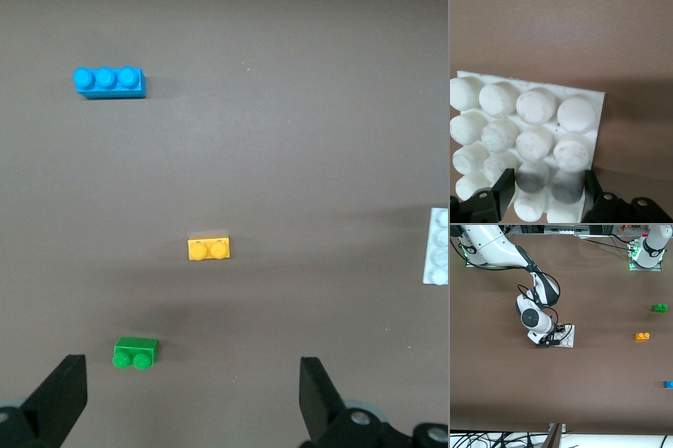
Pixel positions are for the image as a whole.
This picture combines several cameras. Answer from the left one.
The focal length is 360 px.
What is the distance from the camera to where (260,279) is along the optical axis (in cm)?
59.6

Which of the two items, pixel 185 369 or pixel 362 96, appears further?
pixel 185 369

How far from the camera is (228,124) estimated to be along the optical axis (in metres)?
0.57

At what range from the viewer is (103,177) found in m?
0.57

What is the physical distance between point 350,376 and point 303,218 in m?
0.29

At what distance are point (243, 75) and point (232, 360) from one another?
46.3cm

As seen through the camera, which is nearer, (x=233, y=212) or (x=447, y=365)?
(x=233, y=212)

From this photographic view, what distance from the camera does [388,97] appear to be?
0.57 meters

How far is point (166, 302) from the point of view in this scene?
0.59 m

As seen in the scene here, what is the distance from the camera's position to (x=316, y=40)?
0.56 metres

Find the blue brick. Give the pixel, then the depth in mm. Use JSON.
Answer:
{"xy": [108, 83], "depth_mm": 508}

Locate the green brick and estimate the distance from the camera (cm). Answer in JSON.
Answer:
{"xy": [136, 353], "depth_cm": 55.7}

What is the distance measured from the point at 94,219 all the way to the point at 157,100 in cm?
21.3

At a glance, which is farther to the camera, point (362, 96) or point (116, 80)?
point (362, 96)

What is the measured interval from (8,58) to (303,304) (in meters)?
0.60

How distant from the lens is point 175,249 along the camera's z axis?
23.04 inches

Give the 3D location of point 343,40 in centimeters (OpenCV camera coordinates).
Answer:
(18.3, -28.4, 55.9)

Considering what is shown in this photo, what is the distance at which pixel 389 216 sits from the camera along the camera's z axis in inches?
23.30

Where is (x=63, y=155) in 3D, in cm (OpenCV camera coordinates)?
(-25.2, -10.8, 56.3)
